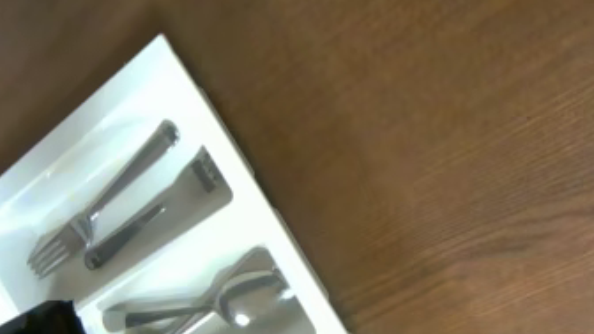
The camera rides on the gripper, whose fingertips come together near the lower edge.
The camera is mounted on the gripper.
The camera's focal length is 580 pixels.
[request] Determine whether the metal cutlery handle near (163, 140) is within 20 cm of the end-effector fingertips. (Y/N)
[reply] N
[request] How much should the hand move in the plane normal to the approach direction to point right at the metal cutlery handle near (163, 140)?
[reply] left: 14.3 cm, down: 12.0 cm
